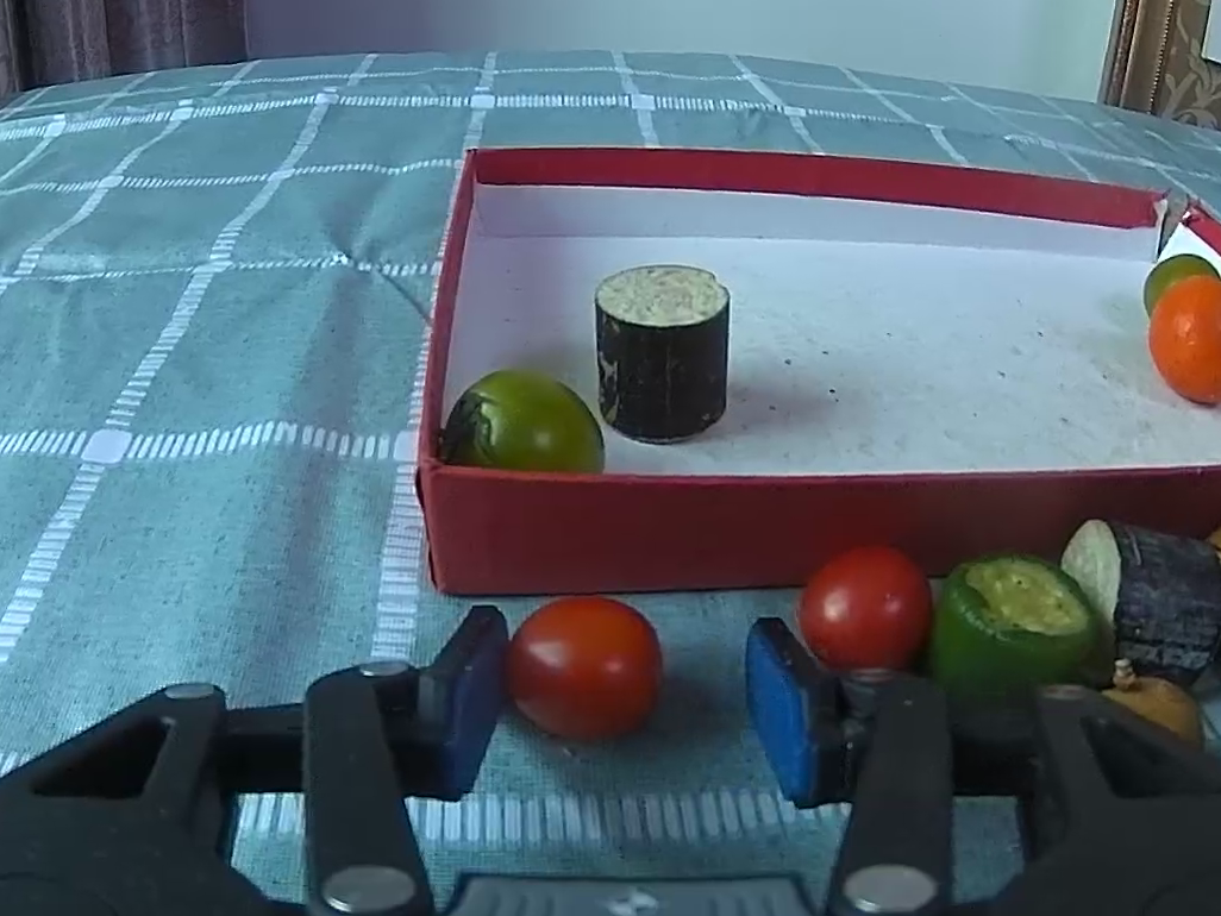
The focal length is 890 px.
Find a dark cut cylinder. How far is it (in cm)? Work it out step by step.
Pixel: (663, 355)
Edge pixels: (662, 264), (662, 443)
Apparent size = 443 − 264 = 179 px
Actual size ≈ 4.6 cm
Depth = focal length × actual size / apparent size = 890 × 4.6 / 179 = 22.9 cm
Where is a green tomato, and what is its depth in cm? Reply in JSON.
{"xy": [526, 424], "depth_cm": 18.1}
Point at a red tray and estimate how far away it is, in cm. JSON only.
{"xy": [895, 531], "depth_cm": 17.7}
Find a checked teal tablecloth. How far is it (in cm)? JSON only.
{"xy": [62, 334], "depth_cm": 25.2}
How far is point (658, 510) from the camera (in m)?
0.17
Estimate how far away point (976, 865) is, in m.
0.13
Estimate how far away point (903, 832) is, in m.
0.07
